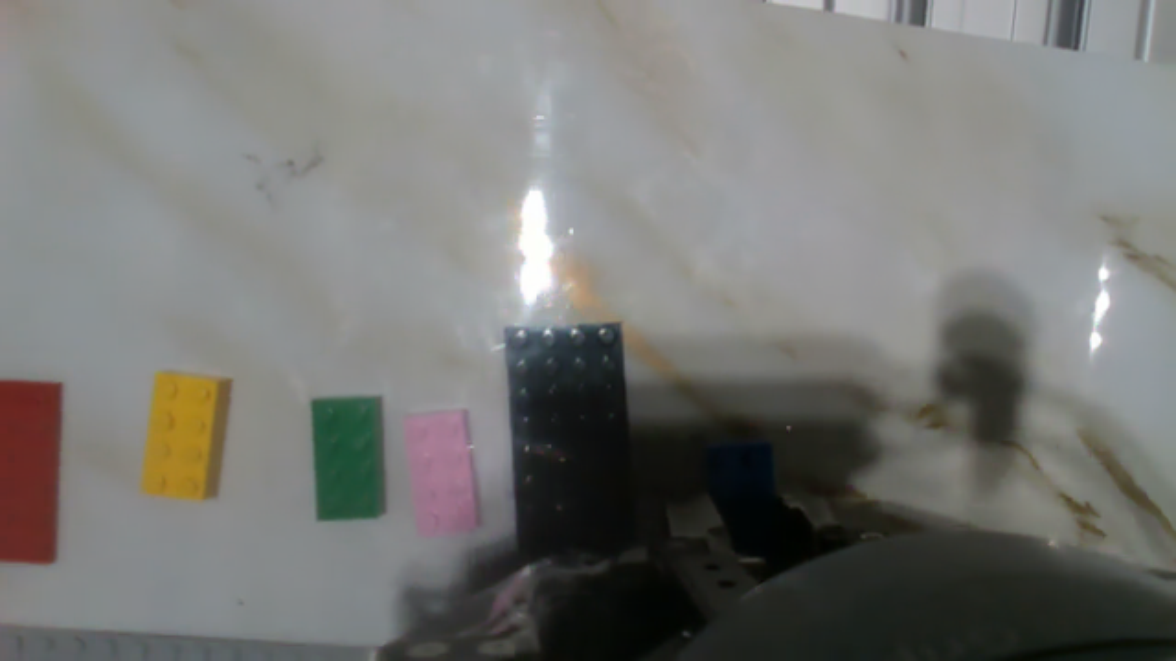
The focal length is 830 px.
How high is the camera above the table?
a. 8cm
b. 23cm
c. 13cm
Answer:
b.
